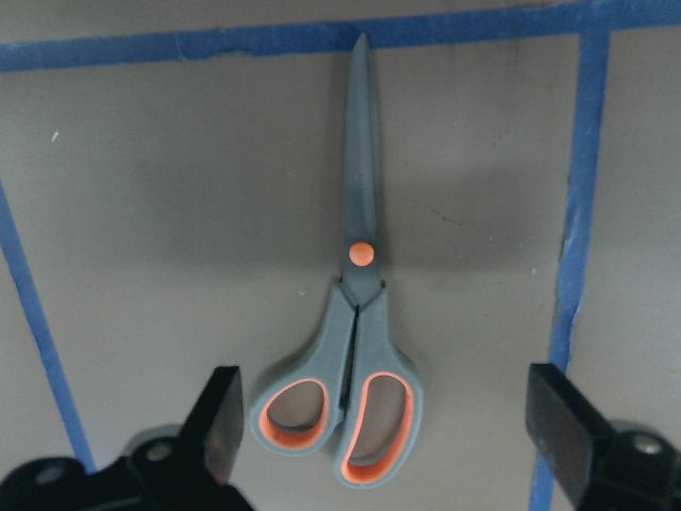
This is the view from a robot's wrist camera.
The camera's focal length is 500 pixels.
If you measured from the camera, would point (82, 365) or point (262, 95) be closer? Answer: point (262, 95)
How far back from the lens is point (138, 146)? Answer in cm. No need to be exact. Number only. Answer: 20
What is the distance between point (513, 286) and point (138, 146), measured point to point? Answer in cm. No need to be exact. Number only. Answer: 16
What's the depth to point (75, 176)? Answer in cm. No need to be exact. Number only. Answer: 21
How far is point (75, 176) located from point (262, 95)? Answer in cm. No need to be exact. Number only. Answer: 9
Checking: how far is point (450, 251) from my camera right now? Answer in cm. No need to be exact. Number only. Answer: 20
